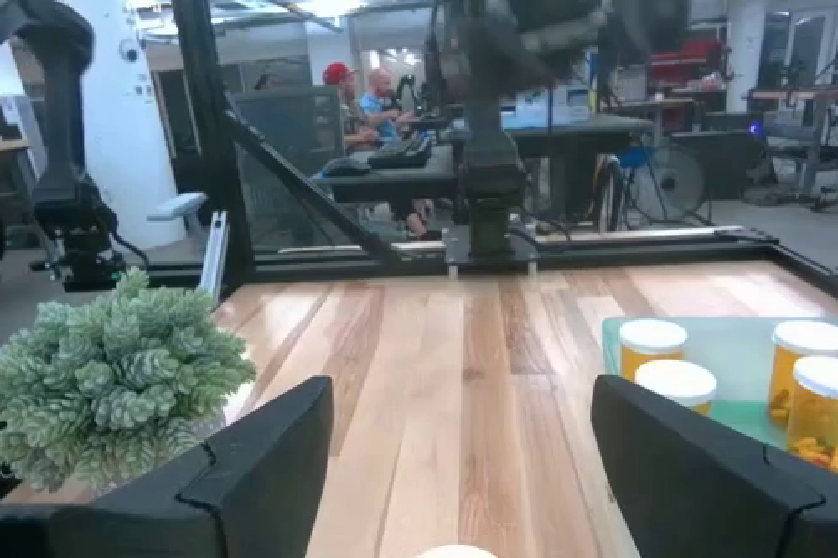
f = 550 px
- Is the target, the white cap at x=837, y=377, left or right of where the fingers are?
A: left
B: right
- B
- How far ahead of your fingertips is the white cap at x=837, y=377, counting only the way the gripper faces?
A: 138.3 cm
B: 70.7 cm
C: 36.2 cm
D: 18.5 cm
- D
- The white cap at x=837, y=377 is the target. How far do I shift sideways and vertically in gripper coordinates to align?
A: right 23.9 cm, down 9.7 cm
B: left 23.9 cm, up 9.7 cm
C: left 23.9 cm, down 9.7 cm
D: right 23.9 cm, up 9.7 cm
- A
